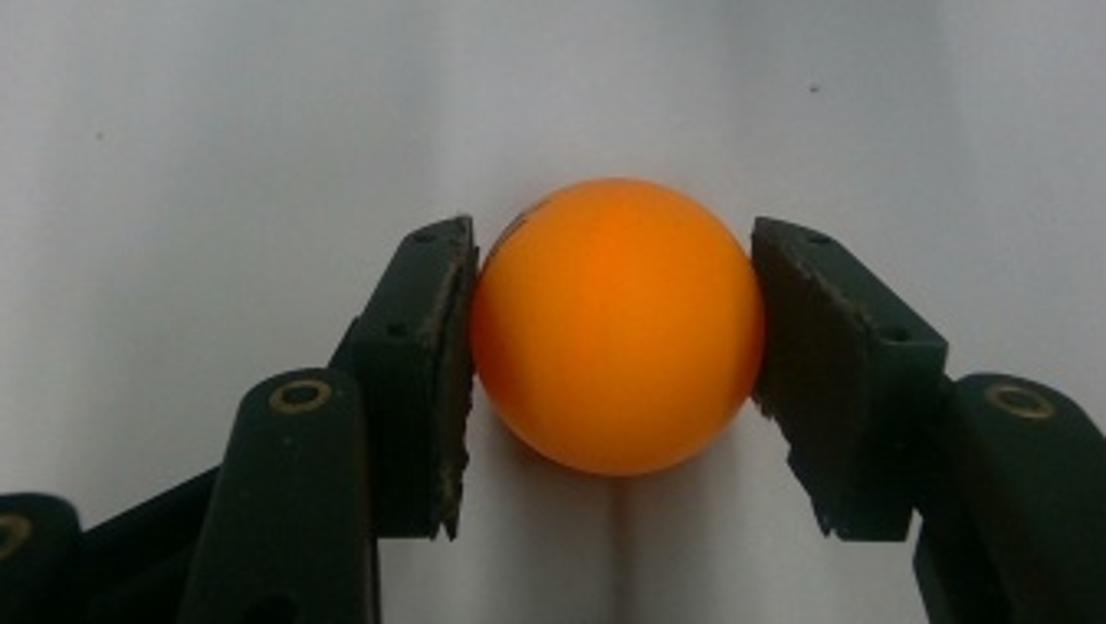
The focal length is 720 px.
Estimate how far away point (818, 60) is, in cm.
13.8
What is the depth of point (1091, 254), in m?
0.126
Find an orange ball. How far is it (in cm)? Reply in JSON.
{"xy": [615, 320], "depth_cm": 7.3}
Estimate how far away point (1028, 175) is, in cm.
13.1
